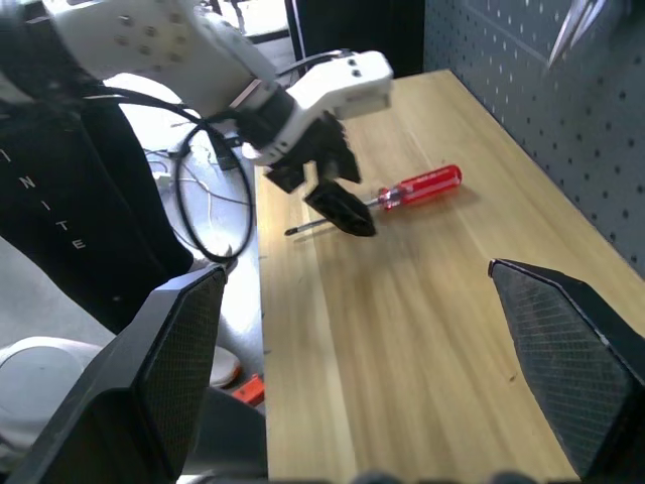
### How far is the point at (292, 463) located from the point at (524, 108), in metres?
Around 0.397 m.

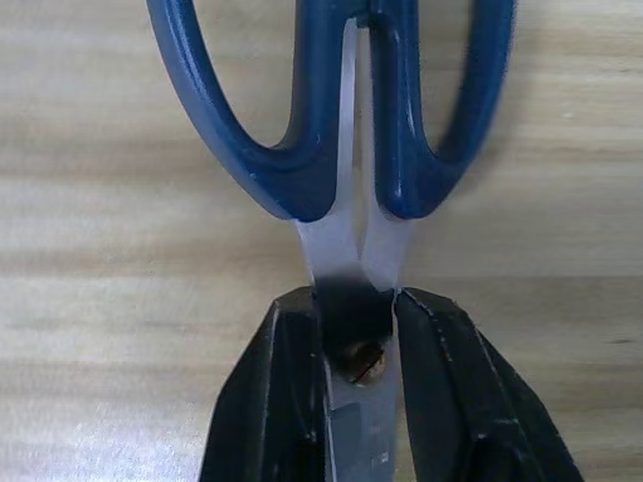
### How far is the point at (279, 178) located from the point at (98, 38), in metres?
Around 0.060 m.

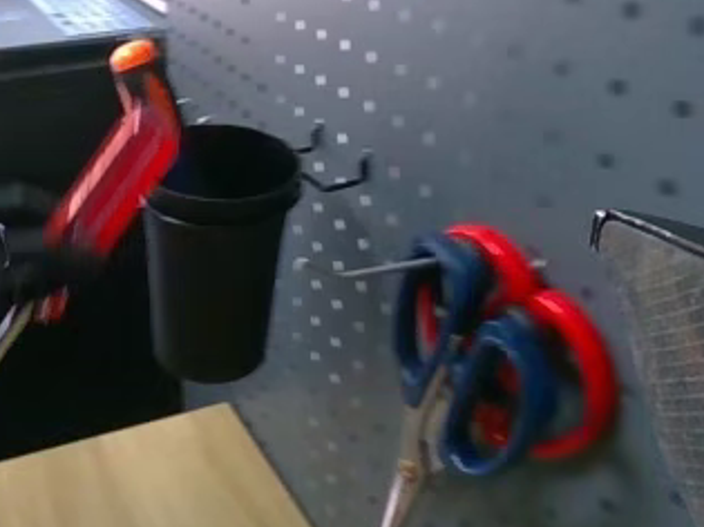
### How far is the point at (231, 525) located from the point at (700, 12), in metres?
Around 0.414 m.

